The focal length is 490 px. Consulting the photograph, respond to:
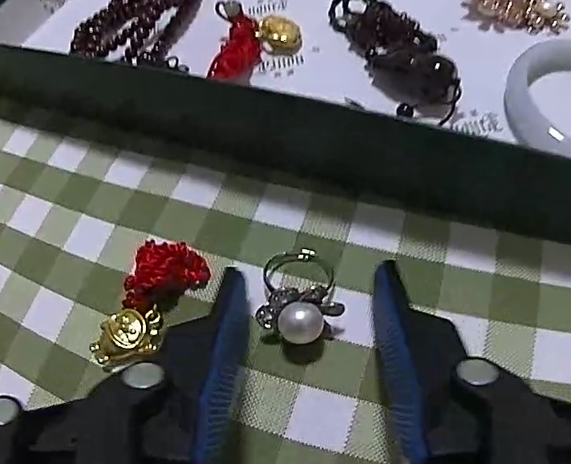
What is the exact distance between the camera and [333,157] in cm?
13.9

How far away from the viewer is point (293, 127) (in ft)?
0.434

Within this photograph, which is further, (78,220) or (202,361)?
(78,220)

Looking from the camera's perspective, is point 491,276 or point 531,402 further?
point 491,276

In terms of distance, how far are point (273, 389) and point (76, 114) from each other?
13.1 cm

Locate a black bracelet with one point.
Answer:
[398, 44]

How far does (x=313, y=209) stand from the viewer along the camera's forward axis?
148 mm

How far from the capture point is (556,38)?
0.579 feet

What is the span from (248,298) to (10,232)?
3.69 inches

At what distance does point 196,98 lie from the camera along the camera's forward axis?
0.138 meters

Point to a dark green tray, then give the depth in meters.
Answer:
(194,114), 0.145 meters

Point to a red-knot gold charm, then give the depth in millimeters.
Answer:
[146,308], 132 millimeters

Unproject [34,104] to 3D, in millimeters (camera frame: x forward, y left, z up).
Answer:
(188, 109, 52)

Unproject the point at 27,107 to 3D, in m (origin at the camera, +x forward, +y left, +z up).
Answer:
(0.190, 0.114, 0.051)

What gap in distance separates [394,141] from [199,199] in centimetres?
6.5

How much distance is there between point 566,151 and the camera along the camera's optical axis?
0.135m

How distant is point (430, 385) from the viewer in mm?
77

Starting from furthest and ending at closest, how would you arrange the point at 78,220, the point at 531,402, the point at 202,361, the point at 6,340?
the point at 78,220 → the point at 6,340 → the point at 202,361 → the point at 531,402

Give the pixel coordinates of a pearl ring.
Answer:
(300, 316)

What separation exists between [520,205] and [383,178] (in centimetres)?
4.0

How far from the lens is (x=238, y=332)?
4.26 inches
